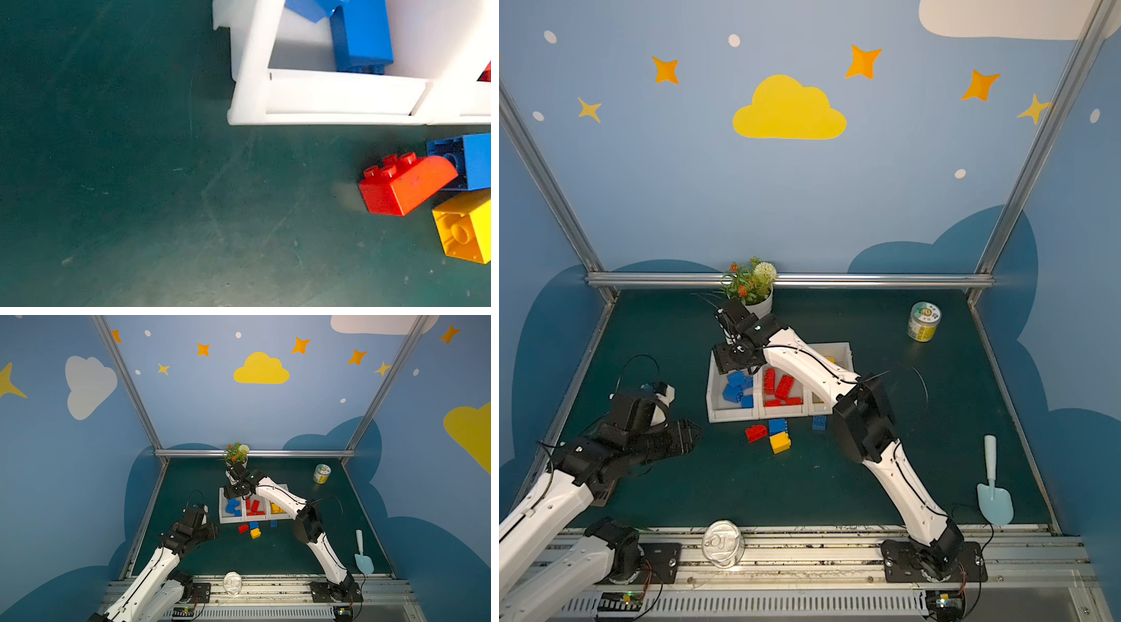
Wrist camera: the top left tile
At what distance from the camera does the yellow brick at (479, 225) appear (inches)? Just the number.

8.8

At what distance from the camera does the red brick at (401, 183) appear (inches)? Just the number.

8.1

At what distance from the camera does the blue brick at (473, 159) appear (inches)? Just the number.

8.8

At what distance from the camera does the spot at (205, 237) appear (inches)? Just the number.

8.1

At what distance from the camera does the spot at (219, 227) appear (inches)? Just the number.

8.1

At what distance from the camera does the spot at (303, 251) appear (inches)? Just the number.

8.7

